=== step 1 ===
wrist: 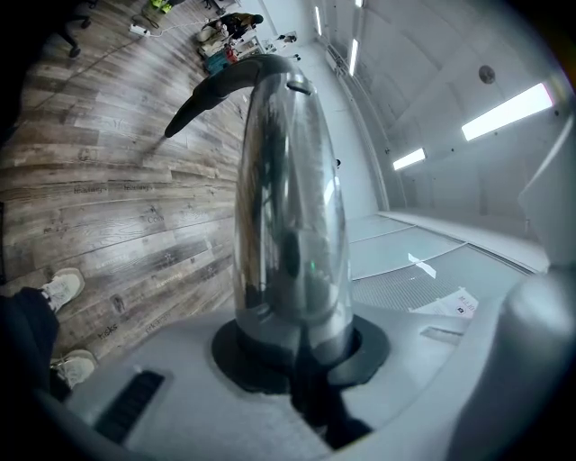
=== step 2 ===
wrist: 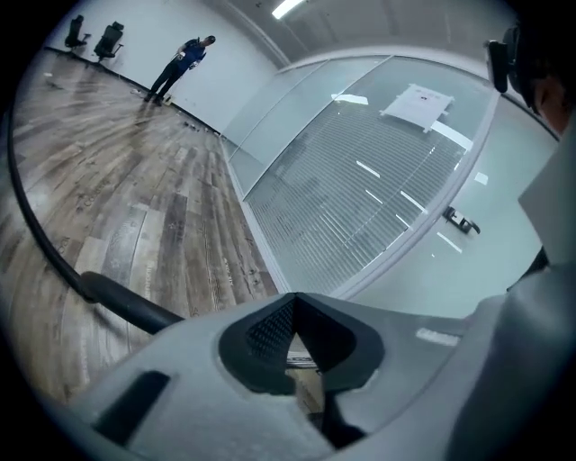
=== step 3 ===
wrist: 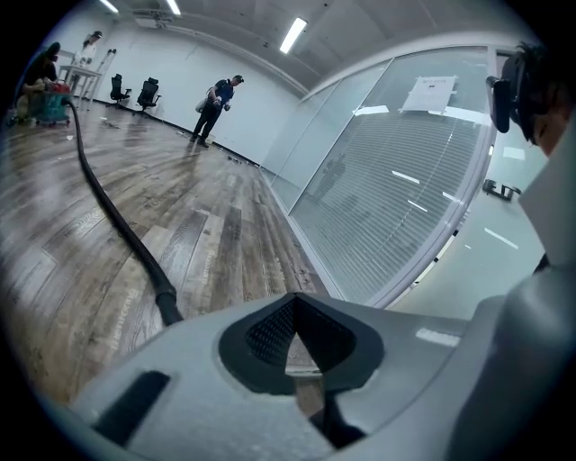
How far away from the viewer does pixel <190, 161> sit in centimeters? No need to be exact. Approximately 121 cm.
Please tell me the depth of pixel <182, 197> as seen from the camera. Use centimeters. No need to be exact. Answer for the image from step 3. Approximately 66 cm.
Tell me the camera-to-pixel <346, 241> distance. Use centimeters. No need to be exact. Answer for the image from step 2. Depth: 63 cm.
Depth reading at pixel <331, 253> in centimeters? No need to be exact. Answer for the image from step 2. It's roughly 66 cm from the lens.
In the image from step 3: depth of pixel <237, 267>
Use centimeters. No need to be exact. Maybe 52 cm.
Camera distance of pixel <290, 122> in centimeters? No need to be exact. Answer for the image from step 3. Estimated at 311 cm.
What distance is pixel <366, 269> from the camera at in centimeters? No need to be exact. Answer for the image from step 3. Close to 61 cm.
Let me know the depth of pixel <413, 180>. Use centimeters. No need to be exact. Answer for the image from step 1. About 301 cm.
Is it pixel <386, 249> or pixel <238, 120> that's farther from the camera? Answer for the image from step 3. Pixel <238, 120> is more distant.
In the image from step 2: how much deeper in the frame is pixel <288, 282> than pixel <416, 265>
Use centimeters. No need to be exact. 35 cm more distance.
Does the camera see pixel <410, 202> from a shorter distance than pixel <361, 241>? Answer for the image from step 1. Nope.
